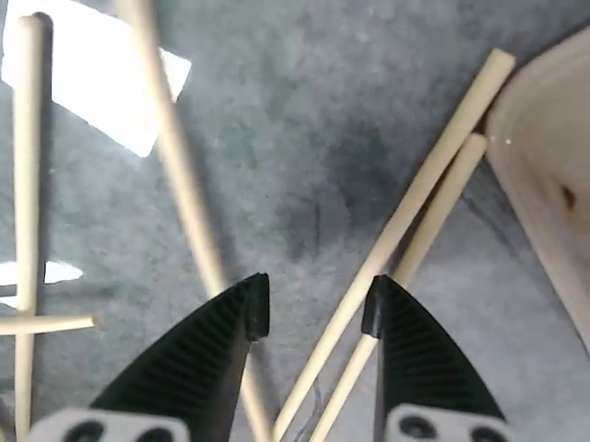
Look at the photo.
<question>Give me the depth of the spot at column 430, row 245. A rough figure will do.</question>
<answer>About 0.13 m.</answer>
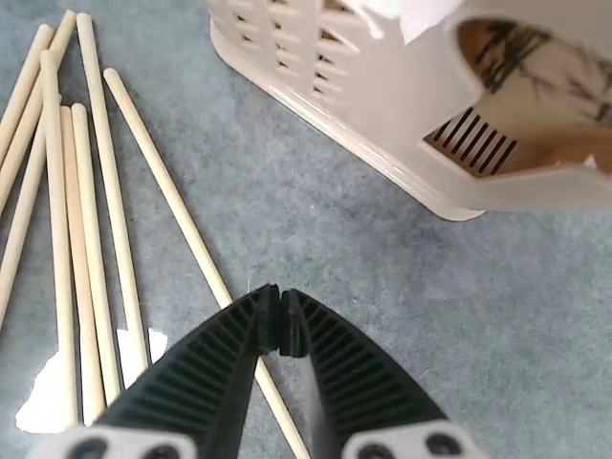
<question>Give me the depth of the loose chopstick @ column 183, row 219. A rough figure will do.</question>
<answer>About 0.18 m.</answer>
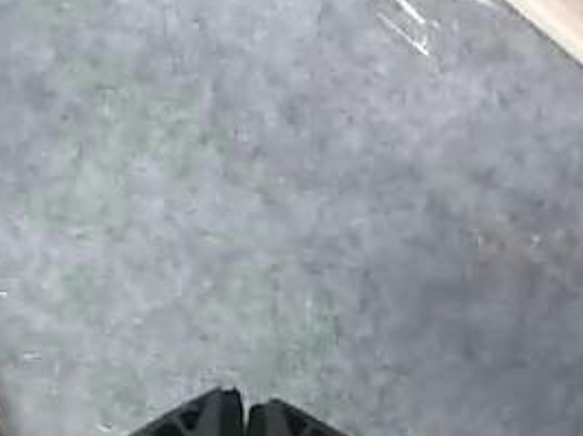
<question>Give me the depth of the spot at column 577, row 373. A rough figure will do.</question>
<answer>About 0.18 m.</answer>
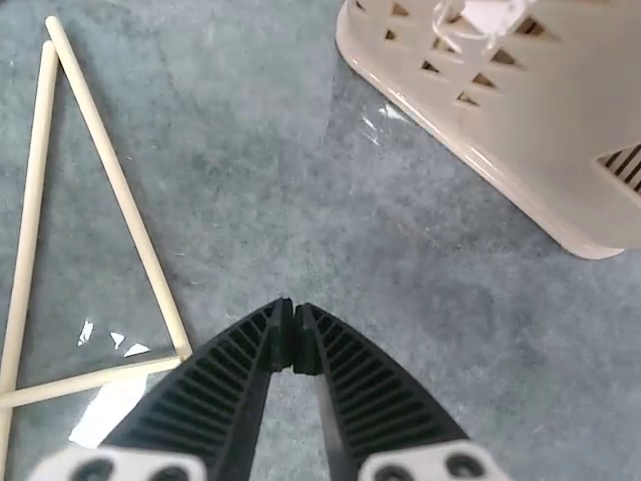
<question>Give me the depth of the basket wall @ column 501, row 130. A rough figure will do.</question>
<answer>About 0.15 m.</answer>
